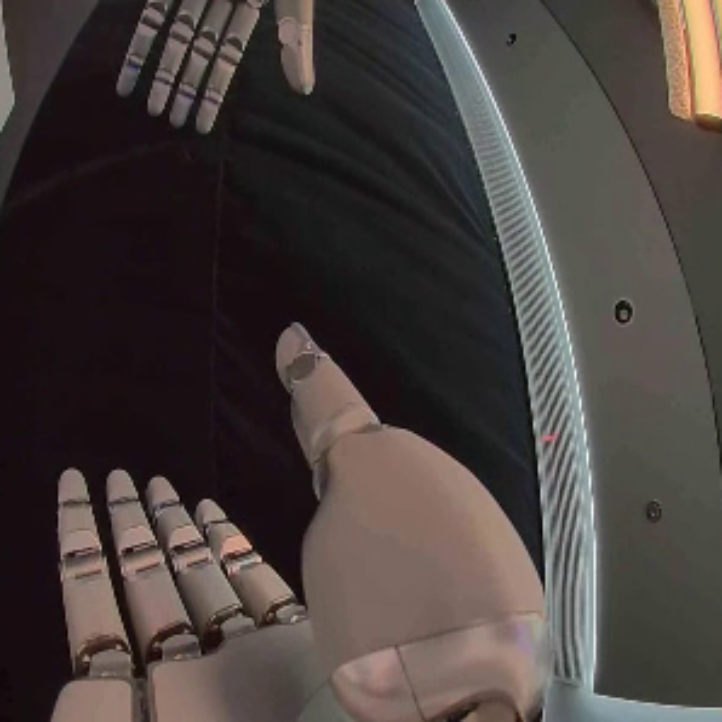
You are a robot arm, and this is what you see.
need distance the surface at <531, 219> to the surface at <558, 500>
I need it in m. Leave out the unit. Answer: 1.07
Q: distance between the surface at <582, 304> and the surface at <500, 149> in m? Leave out the unit. Answer: 0.84
Camera-to-surface at <531, 219> range in m? Leave out the unit. Answer: 1.53
the depth at the surface at <570, 190> in m? Leave out the unit. Answer: 1.36
Do you think the surface at <282, 88> or the surface at <582, 304> is closer to the camera? Answer: surface at <282, 88>
Next, the distance between the surface at <468, 139> and the surface at <570, 190>. I need it in m. Leave out the unit. Answer: 0.72
How far does the camera sit from the surface at <468, 139> in m? Leave out the unit. Answer: 1.85
